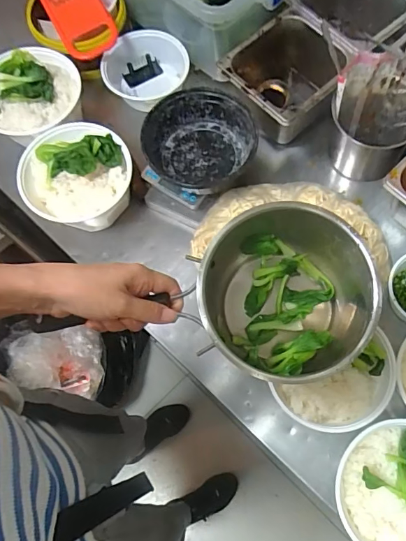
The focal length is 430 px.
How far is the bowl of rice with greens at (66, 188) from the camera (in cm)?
66.4
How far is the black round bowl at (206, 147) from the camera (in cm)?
65.6
